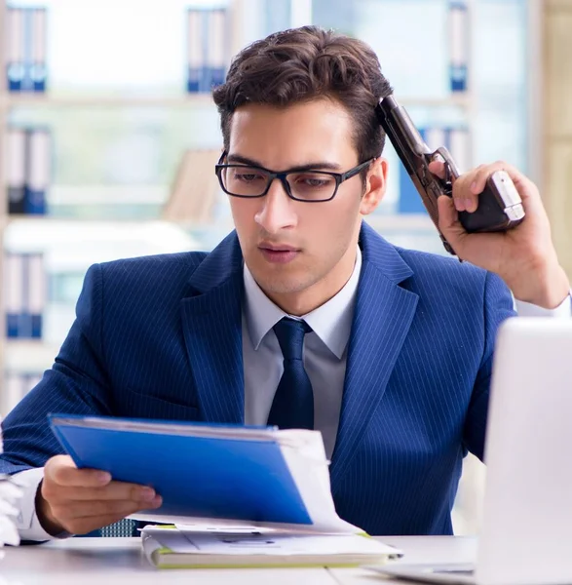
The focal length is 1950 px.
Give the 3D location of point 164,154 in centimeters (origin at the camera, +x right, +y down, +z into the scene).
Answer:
(-44, -49, 698)

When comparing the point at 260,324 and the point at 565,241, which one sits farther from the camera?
the point at 565,241

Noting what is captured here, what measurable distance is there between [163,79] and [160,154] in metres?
0.27

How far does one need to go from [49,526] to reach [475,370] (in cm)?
99

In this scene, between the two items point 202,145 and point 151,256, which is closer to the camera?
point 151,256

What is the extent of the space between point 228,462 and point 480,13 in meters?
5.19

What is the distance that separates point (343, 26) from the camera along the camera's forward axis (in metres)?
7.09

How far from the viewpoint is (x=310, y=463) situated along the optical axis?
208 centimetres

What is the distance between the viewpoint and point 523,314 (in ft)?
11.0

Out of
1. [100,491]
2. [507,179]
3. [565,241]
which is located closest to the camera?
[100,491]

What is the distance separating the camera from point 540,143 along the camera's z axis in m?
6.94

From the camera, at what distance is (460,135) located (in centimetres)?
692

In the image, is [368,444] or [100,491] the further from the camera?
[368,444]

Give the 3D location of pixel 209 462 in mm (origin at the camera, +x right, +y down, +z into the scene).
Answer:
(-85, 190, 2172)

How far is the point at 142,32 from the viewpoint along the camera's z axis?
6.93 metres

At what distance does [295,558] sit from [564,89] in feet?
16.0

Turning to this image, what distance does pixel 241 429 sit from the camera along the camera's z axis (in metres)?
2.02

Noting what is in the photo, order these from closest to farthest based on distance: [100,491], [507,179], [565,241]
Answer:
1. [100,491]
2. [507,179]
3. [565,241]

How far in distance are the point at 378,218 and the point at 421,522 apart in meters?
3.72

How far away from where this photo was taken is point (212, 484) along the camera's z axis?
7.43 ft

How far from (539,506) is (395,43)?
17.9 feet

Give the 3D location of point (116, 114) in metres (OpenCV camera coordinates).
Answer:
(-0.60, -0.63, 6.92)

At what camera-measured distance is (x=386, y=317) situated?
3344 mm
